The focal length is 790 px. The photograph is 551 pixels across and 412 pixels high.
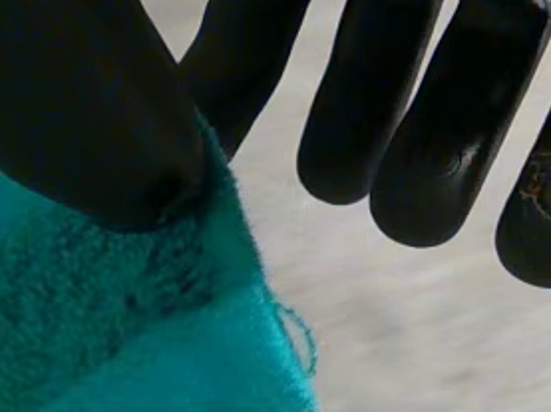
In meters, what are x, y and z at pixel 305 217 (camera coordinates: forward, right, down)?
(0.571, 0.022, 0.009)

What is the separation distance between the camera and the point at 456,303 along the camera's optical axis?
574 mm

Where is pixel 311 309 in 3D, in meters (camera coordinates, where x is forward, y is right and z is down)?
(0.555, 0.026, 0.074)

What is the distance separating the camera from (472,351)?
566mm

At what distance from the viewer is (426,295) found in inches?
22.49

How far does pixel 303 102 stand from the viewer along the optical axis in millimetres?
594

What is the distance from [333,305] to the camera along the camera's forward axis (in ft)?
1.832

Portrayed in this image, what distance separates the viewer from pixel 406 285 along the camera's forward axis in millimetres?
571

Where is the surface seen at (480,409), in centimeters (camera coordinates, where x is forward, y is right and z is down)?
(55.6, 14.9, 14.8)

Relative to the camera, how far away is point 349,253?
570mm

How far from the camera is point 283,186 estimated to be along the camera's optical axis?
0.575m

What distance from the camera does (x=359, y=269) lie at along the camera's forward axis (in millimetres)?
568
